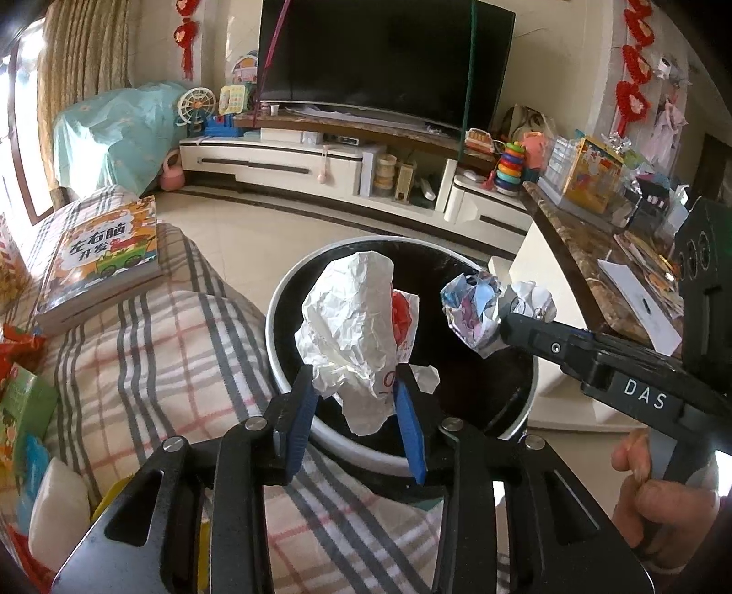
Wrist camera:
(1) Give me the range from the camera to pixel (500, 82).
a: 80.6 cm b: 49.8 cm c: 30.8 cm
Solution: a
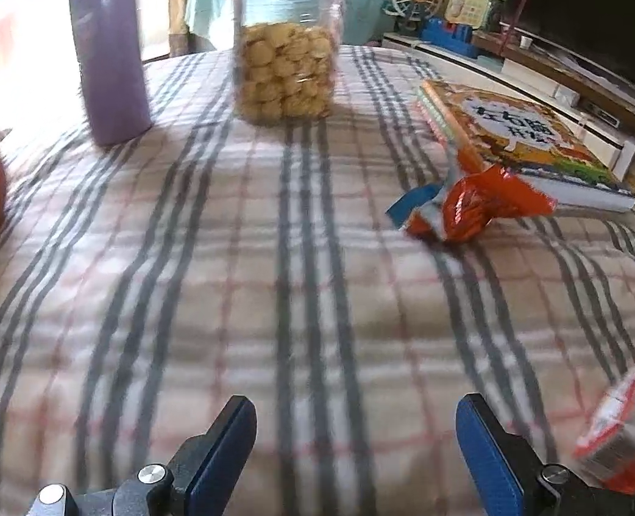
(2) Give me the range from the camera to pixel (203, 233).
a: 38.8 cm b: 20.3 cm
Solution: b
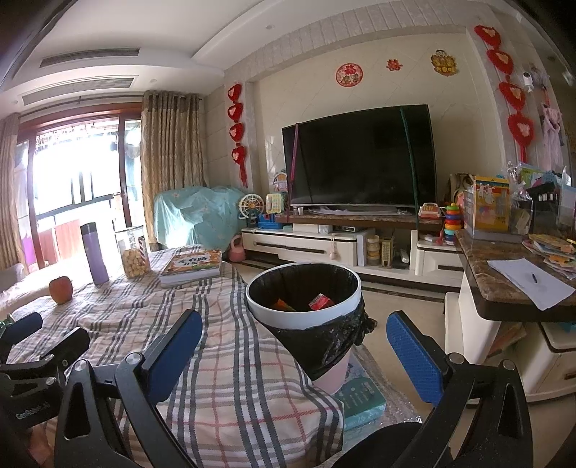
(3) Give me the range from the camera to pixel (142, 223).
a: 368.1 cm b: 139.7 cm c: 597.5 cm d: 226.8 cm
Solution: d
